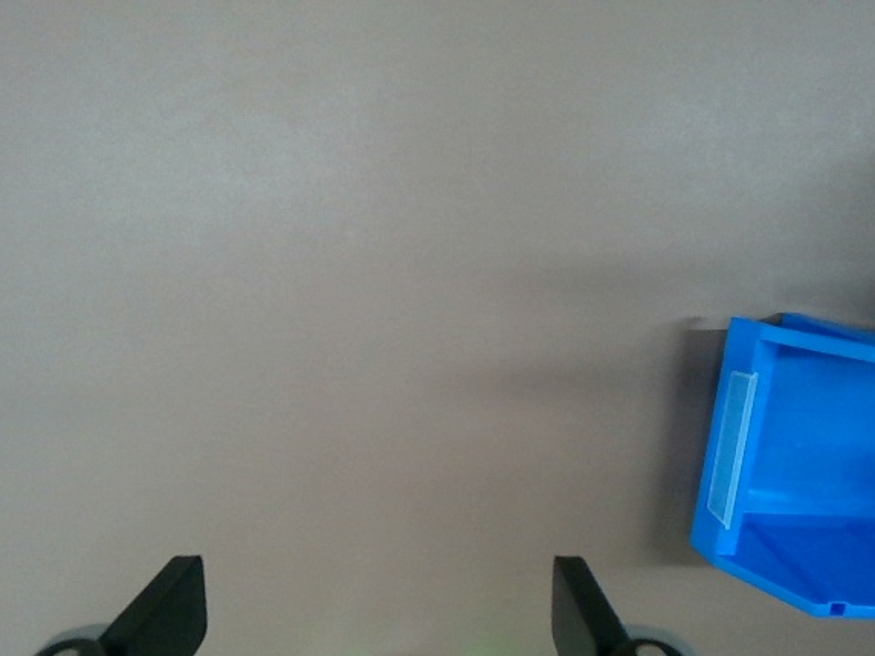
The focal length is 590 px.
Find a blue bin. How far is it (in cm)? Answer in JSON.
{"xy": [797, 514], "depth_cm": 64.3}
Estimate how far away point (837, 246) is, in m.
0.566
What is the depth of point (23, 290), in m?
0.599
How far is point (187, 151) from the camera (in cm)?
55.9
